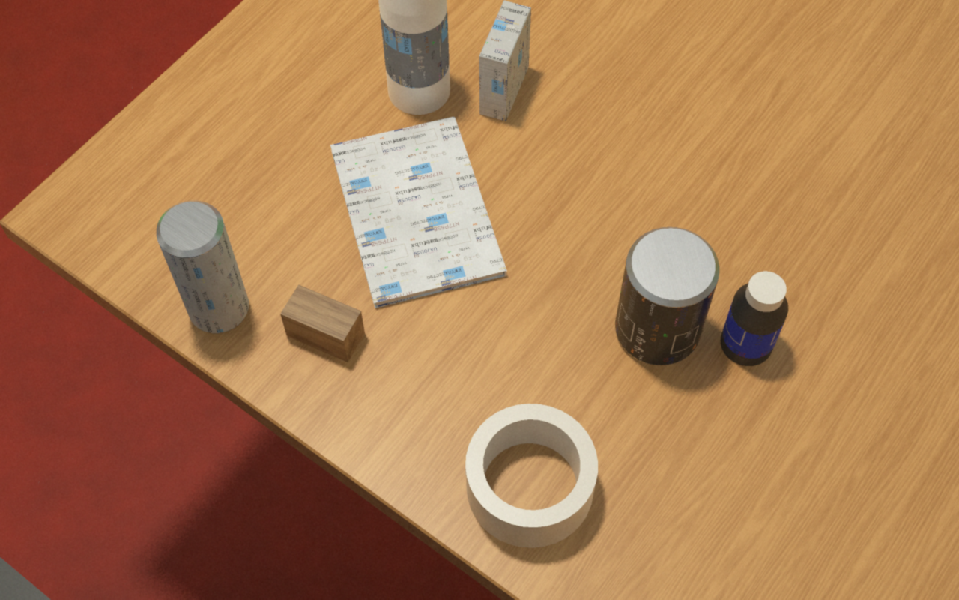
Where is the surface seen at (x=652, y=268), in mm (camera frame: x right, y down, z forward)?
(136, -25, 1027)

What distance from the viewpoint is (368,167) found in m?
1.198

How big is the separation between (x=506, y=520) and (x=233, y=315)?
30.1 centimetres

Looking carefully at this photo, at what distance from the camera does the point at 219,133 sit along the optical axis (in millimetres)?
1230

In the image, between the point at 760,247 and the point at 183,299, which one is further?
the point at 760,247

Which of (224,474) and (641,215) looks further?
(224,474)

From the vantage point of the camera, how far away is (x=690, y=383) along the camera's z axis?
1.099 metres

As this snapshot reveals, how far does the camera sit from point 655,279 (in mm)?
1022

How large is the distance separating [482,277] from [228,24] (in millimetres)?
388

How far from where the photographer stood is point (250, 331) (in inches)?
44.29

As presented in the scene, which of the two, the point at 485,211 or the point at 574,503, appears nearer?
the point at 574,503

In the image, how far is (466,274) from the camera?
114.1 cm

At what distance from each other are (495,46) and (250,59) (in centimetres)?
26.0

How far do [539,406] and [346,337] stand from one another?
173 millimetres

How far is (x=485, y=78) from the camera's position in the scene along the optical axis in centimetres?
118.9

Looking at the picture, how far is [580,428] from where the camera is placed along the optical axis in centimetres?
102.7

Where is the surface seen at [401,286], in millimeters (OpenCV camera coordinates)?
(-68, -11, 1135)
